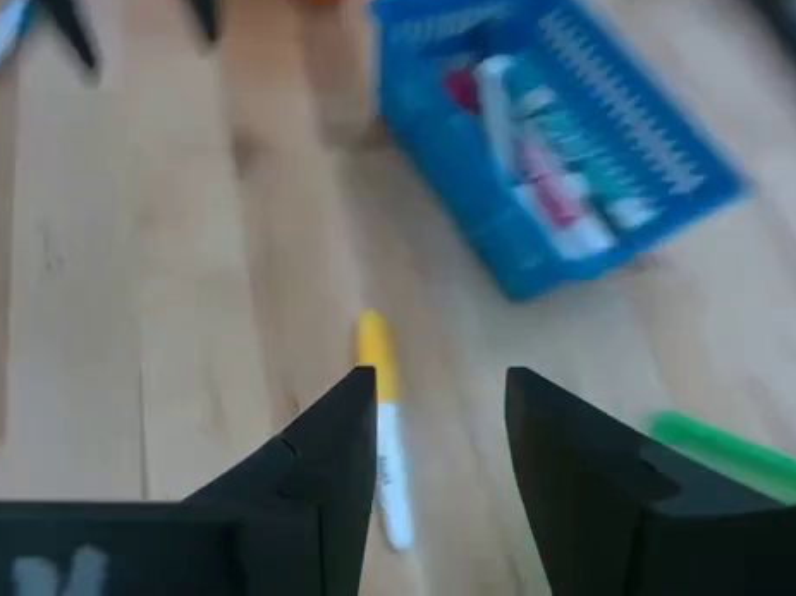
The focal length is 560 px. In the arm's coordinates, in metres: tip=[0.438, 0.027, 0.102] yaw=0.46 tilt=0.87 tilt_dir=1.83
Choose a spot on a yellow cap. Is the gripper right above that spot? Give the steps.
Yellow cap: at (373, 332)
Going straight down, the gripper lands at: (352, 476)
Gap right in the picture ≈ 0.005 m
Gap up in the picture ≈ 0.053 m
Picture right, in the arm's axes = (cos(yaw), sin(yaw)) = (cos(0.46), sin(0.46)) = (0.896, 0.444)
Picture up, in the arm's axes = (-sin(yaw), cos(yaw)) = (-0.444, 0.896)
Move = gap right * picture right + gap up * picture up = 0.005 * (0.896, 0.444) + 0.053 * (-0.444, 0.896) = (-0.019, 0.050) m
Target = tip + move = (0.438, 0.027) + (-0.019, 0.050) = (0.419, 0.077) m
Distance to move = sqrt((-0.019)^2 + 0.050^2) = 0.053 m
Lined up (within 0.02 m)? 0.053 >= 0.02, so no
